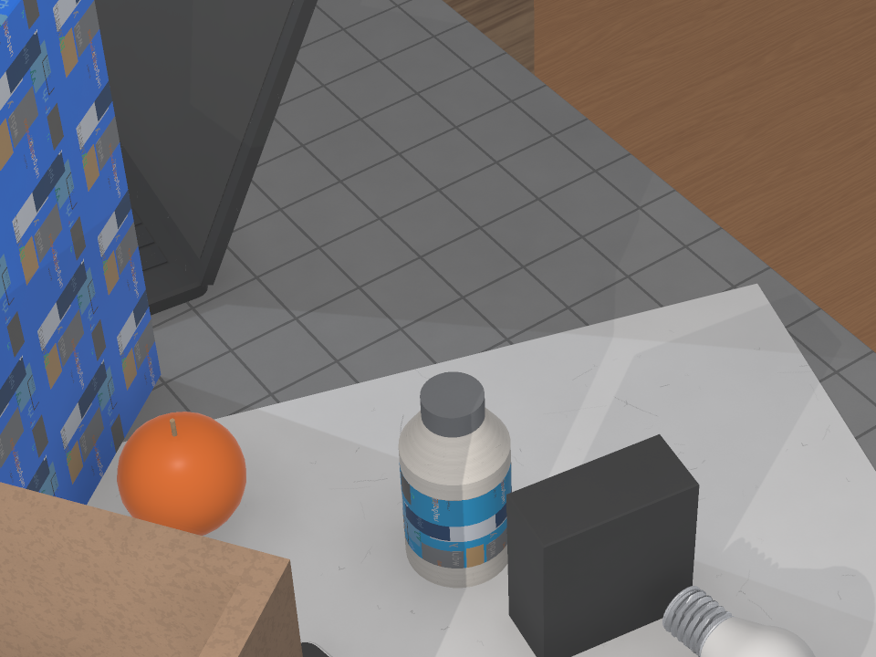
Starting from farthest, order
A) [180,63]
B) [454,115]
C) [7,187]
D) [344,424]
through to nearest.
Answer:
[454,115] > [180,63] > [344,424] > [7,187]

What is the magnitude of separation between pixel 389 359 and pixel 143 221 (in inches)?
6.98

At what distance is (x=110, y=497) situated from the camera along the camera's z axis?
1.113 meters

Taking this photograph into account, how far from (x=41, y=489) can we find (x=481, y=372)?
251 mm

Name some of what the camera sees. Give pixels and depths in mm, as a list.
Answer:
- bottle (455,484): 1010 mm

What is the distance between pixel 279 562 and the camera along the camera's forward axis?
2.600 feet

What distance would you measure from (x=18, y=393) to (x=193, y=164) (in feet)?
0.819

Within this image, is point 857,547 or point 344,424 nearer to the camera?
point 857,547

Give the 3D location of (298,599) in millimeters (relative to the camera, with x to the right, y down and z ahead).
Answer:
(-68, 132, 1061)

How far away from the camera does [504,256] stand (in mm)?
1234

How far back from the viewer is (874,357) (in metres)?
1.166

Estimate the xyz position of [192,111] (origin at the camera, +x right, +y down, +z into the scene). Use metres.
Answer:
(-0.137, -0.121, 1.216)

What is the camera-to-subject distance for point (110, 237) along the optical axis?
107.4 centimetres

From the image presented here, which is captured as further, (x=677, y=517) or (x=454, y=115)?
(x=454, y=115)

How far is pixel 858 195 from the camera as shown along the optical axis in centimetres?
231.4

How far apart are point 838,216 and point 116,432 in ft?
4.310

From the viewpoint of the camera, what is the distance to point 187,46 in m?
1.221

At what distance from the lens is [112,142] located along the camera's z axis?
3.460ft
